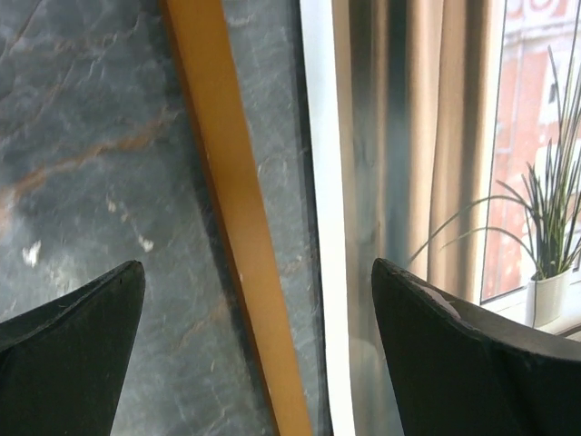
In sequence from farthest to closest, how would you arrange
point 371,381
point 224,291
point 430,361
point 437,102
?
point 371,381, point 437,102, point 224,291, point 430,361

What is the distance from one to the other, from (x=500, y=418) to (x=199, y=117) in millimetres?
135

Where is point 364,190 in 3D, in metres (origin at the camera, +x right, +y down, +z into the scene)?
(0.042, -0.016, 0.229)

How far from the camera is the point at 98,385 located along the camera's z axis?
10.3 cm

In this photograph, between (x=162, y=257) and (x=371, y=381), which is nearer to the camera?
(x=162, y=257)

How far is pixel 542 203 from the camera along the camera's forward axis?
11.64 inches

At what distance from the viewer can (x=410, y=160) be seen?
236mm

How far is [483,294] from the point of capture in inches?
12.05

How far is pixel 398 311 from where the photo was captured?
4.78 inches

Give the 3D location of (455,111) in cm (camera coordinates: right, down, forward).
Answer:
(9.7, -6.3, 23.9)

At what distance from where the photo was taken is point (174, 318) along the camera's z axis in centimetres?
20.0

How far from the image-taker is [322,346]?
25.5cm

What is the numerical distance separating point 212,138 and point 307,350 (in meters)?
0.154

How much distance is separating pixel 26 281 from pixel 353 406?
0.229m

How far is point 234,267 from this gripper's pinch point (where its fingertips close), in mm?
43

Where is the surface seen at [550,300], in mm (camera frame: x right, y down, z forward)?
(210, 67, 332)

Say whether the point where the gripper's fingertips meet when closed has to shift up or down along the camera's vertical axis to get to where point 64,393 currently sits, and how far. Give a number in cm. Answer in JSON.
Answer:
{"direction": "down", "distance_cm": 2.1}

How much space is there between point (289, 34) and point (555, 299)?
0.997 ft

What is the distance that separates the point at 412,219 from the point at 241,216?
0.123 m

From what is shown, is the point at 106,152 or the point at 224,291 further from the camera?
the point at 224,291

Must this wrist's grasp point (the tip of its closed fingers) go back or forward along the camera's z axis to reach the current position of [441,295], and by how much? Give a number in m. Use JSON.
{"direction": "back", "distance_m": 0.041}

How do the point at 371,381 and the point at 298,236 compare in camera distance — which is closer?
the point at 298,236

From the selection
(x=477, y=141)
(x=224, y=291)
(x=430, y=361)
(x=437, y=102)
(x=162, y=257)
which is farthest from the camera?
(x=477, y=141)

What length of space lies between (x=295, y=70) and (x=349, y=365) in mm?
194

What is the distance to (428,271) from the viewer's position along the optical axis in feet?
0.899

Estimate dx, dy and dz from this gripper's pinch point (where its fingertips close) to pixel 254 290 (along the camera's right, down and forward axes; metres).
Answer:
(-0.005, 0.017, 0.046)

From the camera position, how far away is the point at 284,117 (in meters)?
0.193
